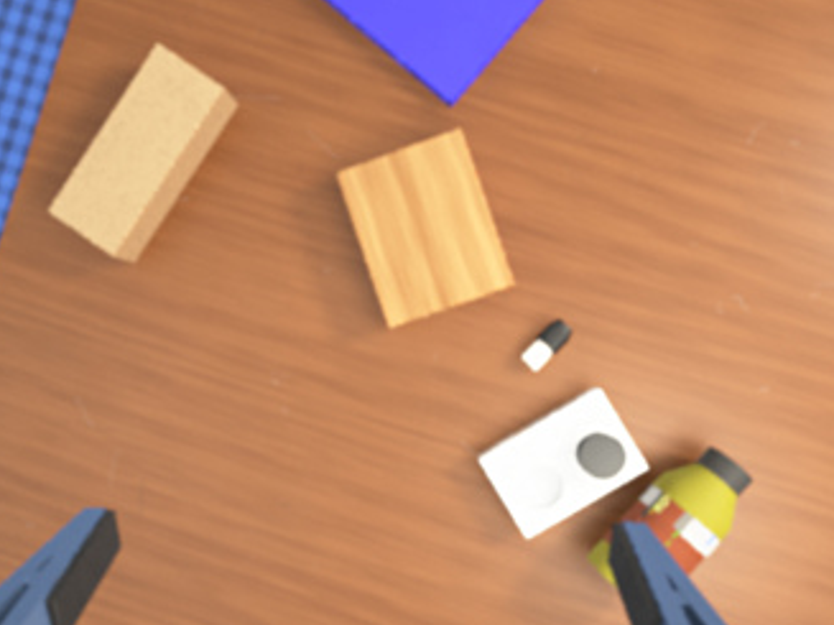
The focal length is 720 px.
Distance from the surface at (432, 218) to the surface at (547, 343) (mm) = 104 millimeters
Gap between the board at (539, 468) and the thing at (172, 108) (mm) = 255 millimeters
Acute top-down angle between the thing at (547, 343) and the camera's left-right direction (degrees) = 46 degrees
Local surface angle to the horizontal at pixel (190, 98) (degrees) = 0 degrees
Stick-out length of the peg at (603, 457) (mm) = 12 millimeters
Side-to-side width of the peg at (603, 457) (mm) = 28 millimeters
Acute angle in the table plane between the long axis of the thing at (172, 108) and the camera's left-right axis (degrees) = 56 degrees
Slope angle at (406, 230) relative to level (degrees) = 0 degrees
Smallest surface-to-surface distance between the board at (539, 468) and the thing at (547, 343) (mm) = 29 millimeters
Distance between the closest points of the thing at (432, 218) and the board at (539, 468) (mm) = 81 millimeters
